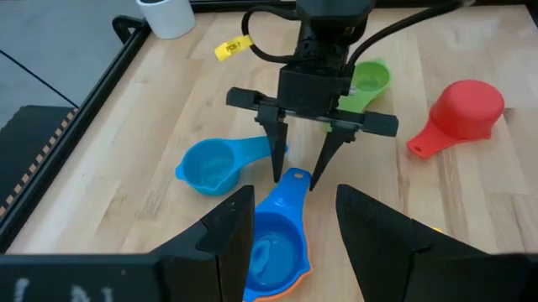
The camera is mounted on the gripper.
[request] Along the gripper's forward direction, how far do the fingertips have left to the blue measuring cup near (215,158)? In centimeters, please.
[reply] Approximately 25.2 centimetres.
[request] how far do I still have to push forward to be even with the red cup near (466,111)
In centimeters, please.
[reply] Approximately 23.4 centimetres.
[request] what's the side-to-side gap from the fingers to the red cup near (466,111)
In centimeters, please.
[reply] Right by 22.9 centimetres.
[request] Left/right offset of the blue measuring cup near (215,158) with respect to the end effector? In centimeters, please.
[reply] Left by 8.7 centimetres.
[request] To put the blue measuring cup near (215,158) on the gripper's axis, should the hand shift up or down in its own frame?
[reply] Down.
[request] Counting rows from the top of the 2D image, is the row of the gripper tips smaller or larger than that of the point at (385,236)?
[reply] Smaller.
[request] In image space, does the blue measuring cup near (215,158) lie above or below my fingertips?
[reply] Above.
